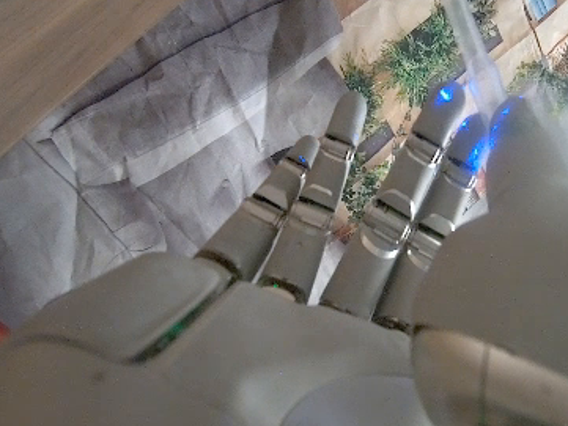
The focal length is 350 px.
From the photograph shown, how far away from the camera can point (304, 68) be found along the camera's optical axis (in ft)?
1.86

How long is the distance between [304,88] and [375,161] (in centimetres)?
15.8

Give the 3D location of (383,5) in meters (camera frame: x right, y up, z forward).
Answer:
(0.161, 0.310, 0.554)

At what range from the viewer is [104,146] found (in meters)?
0.56

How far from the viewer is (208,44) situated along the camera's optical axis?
0.56m

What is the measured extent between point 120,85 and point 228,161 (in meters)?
0.16

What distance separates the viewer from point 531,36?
59.4 centimetres

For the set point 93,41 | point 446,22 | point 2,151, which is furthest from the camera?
point 446,22

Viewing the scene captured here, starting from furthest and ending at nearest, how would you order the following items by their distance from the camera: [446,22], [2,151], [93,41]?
[446,22] → [2,151] → [93,41]

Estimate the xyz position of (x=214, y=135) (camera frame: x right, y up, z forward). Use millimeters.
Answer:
(-97, 107, 573)

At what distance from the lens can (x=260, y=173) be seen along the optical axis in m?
0.61

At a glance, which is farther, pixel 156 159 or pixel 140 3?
pixel 156 159

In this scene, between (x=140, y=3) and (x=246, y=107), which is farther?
(x=246, y=107)

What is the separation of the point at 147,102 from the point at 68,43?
144mm

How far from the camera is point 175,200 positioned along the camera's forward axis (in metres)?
0.58

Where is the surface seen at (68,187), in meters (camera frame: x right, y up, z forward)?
(-0.282, 0.030, 0.562)

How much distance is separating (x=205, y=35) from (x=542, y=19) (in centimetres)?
61.4

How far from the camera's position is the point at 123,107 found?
1.812 feet

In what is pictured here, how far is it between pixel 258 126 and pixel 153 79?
0.15 metres

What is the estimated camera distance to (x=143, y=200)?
1.880 ft

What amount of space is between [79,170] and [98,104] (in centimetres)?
8.7

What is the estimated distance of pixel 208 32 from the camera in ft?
1.82
